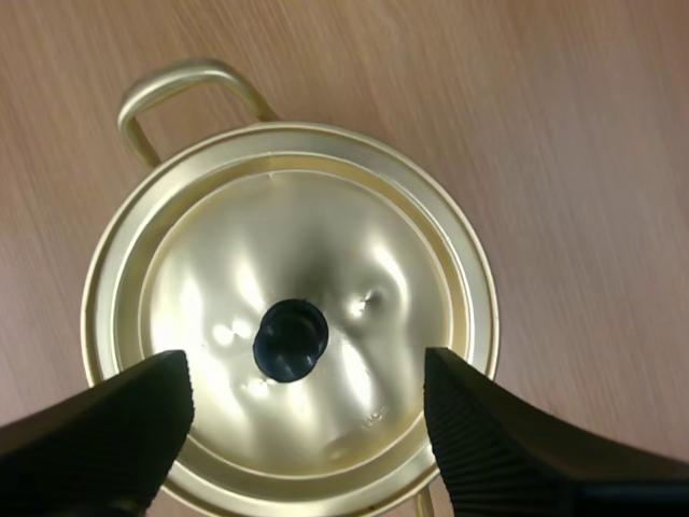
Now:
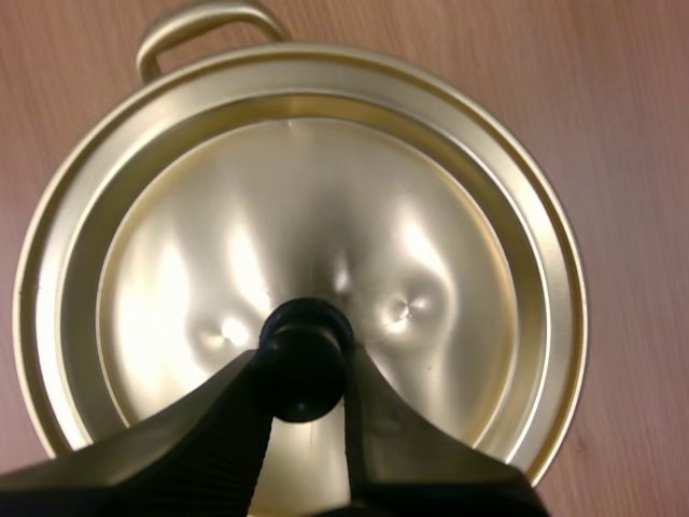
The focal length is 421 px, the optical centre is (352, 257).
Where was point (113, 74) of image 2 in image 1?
[90, 104]
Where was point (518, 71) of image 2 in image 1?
[468, 74]
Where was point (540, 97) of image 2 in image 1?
[490, 97]
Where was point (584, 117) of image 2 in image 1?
[531, 113]
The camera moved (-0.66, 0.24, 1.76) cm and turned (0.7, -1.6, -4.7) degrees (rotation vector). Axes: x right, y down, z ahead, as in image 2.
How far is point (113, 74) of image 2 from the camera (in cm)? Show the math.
Same point in image 1: (90, 104)
Lens distortion: small
Corrected for the turn = (90, 104) rotated by (-0.7, 1.6, 4.7) degrees = (120, 92)
Parallax in y = 92 - 74 = 18 px
Pixels from centre = 92 - 257 = -165 px
Depth = (focal length · move down - pixels from centre · move ahead) / parallax = (421 · 0.24 - (-165) · 1.76) / 18 = (101.04 - (-290.4)) / 18 = 391.44 / 18 = 21.7 cm
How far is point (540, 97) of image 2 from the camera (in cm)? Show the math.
Same point in image 1: (490, 97)
Lens distortion: small
Corrected for the turn = (490, 97) rotated by (-0.7, 1.6, 4.7) degrees = (515, 114)
Parallax in x = 515 - 540 = -25 px
Pixels from centre = 515 - 352 = 163 px
Depth = (focal length · move right - pixels from centre · move ahead) / parallax = (421 · (-0.66) - 163 · 1.76) / (-25) = (-277.86 - 286.88) / (-25) = -564.74 / (-25) = 22.6 cm
